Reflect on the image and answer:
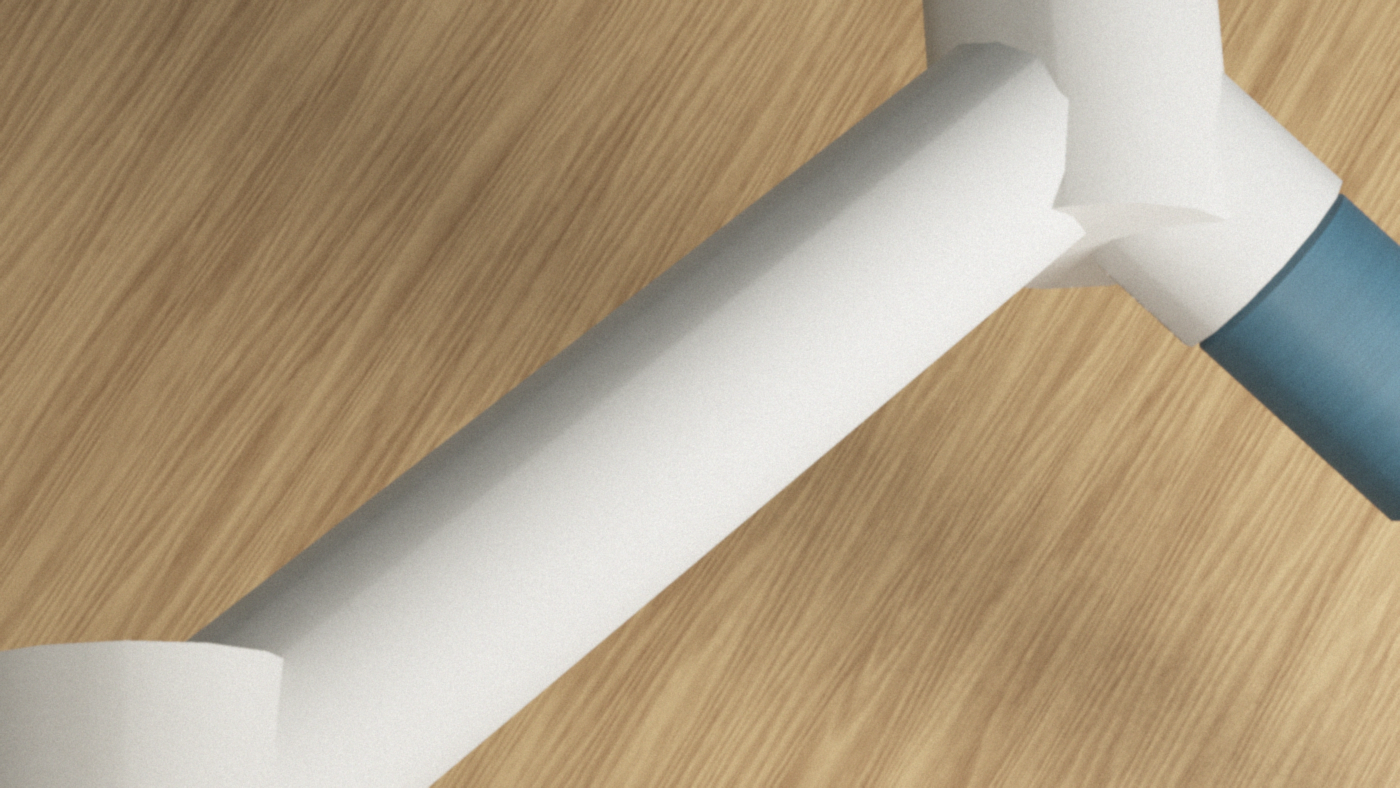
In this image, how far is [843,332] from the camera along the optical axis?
91.1cm

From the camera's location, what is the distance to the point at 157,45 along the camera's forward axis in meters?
1.31

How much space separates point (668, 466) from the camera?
0.88 metres

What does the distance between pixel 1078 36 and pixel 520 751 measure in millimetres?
389

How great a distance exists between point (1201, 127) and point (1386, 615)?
0.33 metres

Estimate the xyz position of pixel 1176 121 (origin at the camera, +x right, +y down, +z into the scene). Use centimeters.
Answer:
(12.7, -7.3, 96.7)

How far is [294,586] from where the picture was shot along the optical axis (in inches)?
32.92

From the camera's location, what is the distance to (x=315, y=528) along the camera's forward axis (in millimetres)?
1265

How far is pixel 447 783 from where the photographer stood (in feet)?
4.08

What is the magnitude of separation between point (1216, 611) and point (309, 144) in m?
0.36

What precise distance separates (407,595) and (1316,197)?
0.970 ft

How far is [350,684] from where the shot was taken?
820 mm

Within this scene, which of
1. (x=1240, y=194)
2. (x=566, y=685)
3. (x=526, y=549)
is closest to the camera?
(x=526, y=549)

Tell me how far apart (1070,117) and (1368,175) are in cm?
36.1

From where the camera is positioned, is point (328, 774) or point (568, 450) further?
point (568, 450)

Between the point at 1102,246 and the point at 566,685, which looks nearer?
the point at 1102,246

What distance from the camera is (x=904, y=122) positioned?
37.43 inches

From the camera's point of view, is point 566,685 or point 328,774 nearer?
point 328,774

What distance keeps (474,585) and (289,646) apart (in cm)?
4.7

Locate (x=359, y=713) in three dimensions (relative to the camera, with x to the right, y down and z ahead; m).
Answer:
(-0.077, 0.072, 0.820)

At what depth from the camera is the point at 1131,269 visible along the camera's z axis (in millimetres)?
993

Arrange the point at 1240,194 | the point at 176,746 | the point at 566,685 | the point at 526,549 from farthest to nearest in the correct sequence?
the point at 566,685, the point at 1240,194, the point at 526,549, the point at 176,746

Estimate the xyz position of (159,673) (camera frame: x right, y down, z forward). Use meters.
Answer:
(-0.118, 0.061, 0.789)
